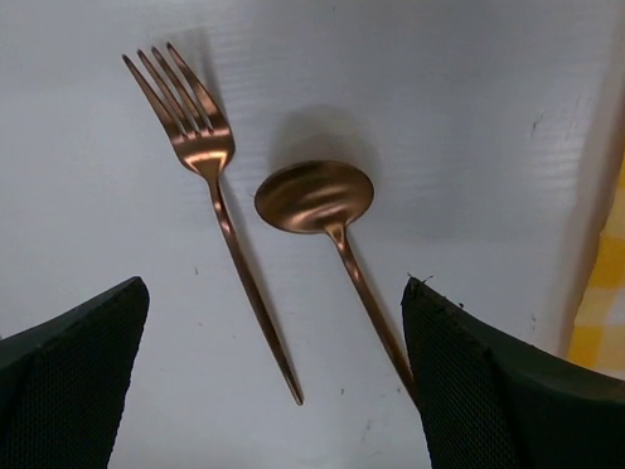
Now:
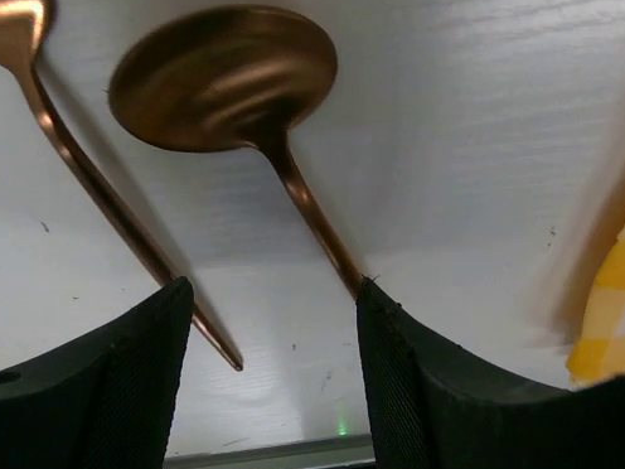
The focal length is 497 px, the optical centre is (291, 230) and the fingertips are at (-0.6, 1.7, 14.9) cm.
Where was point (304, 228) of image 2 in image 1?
[355, 294]
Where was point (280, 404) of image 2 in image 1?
[329, 448]
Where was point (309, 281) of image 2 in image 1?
[356, 338]
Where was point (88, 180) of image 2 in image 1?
[232, 243]
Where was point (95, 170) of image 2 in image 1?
[236, 240]
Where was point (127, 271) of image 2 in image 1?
[237, 305]
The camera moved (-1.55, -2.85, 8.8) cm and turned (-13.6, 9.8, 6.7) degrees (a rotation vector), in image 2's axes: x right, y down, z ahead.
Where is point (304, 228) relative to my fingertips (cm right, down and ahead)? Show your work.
In image 1: (355, 294)
Lens distortion: small
Without the rotation = (355, 294) rotated by (13.6, -9.8, -6.7) degrees = (269, 173)
Parallax in y = 173 - 228 = -55 px
Pixels from centre = 173 - 230 = -57 px
Depth = (focal length * move down - pixels from centre * move ahead) / parallax = (497 * (-2.85) - (-57) * 8.8) / (-55) = (-1416.45 - (-501.6)) / (-55) = -914.85 / (-55) = 16.6 cm
Right of the camera = (x - centre x) * depth / focal length = (304 - 291) * 16.6 / 497 = 0.4 cm
Down from the camera = (y - centre y) * depth / focal length = (228 - 230) * 16.6 / 497 = -0.1 cm
From the fingertips = (right, down, depth) - fingertips = (0.4, -0.1, 16.6) - (-0.6, 1.7, 14.9) = (1.0, -1.8, 1.7) cm
Between the fingers? no
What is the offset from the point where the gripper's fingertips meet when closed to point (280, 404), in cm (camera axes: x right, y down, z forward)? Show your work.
In image 1: (329, 448)
Lens distortion: small
Without the rotation = (329, 448) rotated by (13.6, -9.8, -6.7) degrees = (261, 318)
Parallax in y = 318 - 404 = -86 px
Pixels from centre = 318 - 230 = 88 px
Depth = (focal length * move down - pixels from centre * move ahead) / parallax = (497 * (-2.85) - 88 * 8.8) / (-86) = (-1416.45 - 774.4) / (-86) = -2190.85 / (-86) = 25.5 cm
Right of the camera = (x - centre x) * depth / focal length = (280 - 291) * 25.5 / 497 = -0.6 cm
Down from the camera = (y - centre y) * depth / focal length = (404 - 230) * 25.5 / 497 = 8.9 cm
From the fingertips = (right, down, depth) - fingertips = (-0.6, 8.9, 25.5) - (-0.6, 1.7, 14.9) = (0.0, 7.2, 10.6) cm
Between the fingers? no
